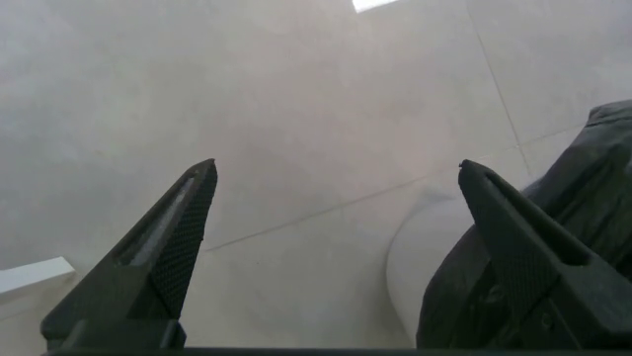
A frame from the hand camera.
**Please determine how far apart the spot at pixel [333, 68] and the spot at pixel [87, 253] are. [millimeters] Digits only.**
429

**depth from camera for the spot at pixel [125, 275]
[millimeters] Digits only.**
97

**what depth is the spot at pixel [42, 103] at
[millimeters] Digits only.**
448

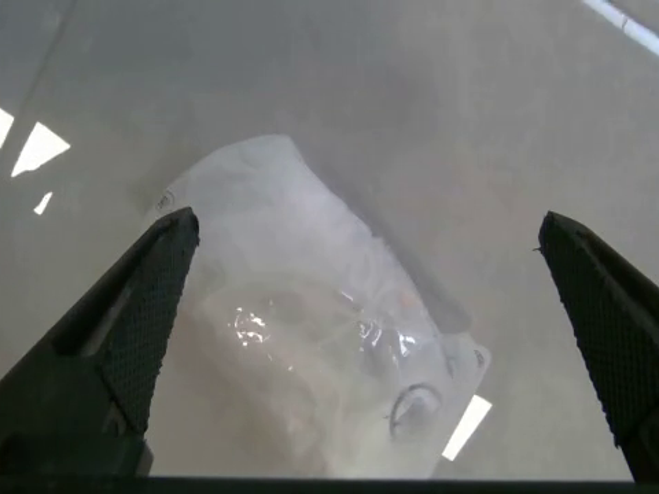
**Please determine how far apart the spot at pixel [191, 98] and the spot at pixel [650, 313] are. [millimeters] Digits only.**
239

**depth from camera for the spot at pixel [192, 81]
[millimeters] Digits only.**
253

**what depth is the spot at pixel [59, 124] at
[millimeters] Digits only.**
258

